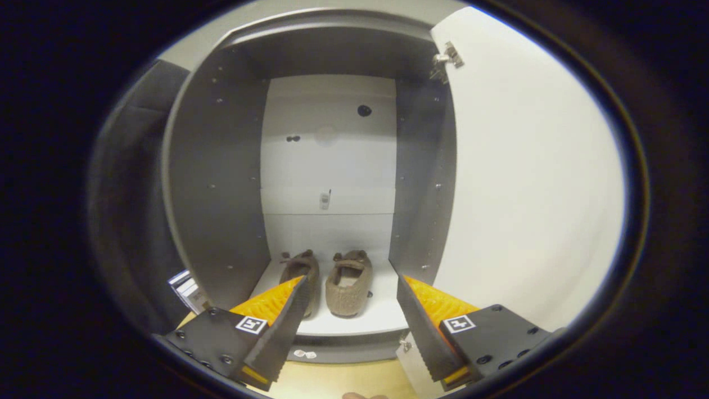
The camera is separated from the white bottom shelf located at [383, 312] by 284 millimeters.
The shoe cabinet located at [215, 183] appears at a camera distance of 236 millimeters.
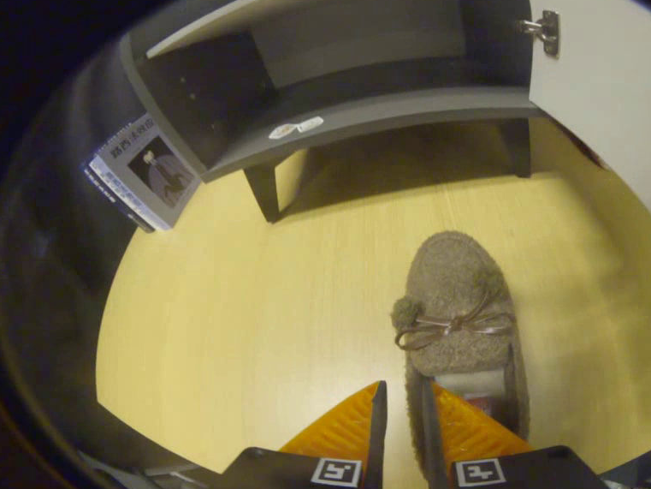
The camera is separated from the open cabinet located at [363, 118] by 237 millimeters.
The spot at pixel [208, 211] appears at a camera distance of 498 millimeters.
